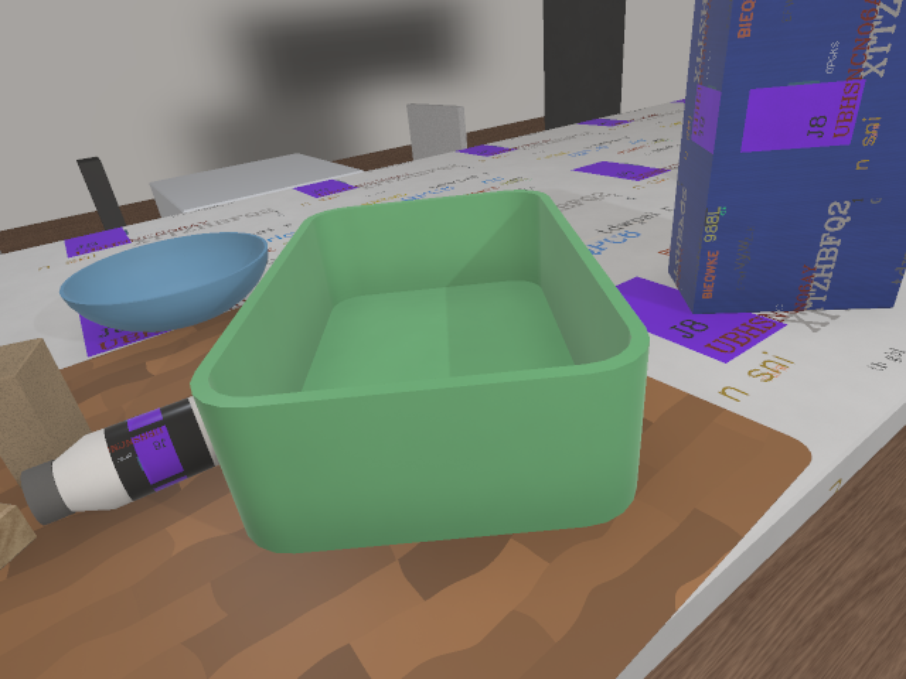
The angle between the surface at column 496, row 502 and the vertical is 0 deg.
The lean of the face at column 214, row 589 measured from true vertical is 90 deg.
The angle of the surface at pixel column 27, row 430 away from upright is 0 deg.
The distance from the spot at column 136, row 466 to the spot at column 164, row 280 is 338 mm.
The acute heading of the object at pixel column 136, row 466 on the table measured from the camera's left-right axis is 33 deg.
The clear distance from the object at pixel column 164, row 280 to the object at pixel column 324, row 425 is 56 mm.
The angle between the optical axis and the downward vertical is 61 deg.
